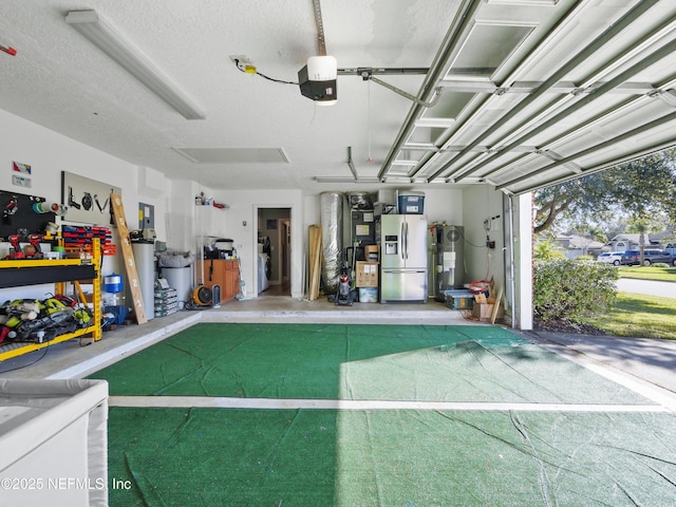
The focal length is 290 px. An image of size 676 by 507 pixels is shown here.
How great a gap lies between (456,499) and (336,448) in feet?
2.41

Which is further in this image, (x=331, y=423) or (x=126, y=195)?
(x=126, y=195)

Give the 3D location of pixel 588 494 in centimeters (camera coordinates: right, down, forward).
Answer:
(136, 131, 155)

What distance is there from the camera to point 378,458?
179cm

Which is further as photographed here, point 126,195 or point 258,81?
point 126,195

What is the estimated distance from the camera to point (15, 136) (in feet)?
10.8

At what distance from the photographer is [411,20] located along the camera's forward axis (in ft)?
6.24

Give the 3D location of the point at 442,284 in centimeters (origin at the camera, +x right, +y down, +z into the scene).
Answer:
(234, 70, 642)

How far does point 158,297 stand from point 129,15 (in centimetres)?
427

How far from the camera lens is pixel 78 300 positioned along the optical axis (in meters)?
3.92

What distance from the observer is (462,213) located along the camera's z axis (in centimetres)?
697

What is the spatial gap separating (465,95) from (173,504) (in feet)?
11.6

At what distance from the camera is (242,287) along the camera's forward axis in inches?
275

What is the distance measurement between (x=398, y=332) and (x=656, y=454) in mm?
2849

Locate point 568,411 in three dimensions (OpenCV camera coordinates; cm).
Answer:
(188, 128, 232)

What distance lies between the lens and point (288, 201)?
23.1 ft

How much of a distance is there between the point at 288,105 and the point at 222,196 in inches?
189

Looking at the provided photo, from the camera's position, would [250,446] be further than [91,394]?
Yes

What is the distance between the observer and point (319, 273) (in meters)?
7.06

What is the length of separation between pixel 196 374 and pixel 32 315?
1.81 meters

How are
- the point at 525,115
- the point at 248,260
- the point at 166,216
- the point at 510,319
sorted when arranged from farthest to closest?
the point at 248,260 → the point at 166,216 → the point at 510,319 → the point at 525,115

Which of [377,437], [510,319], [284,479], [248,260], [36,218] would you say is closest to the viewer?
[284,479]

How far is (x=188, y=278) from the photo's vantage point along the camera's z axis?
5.81 metres
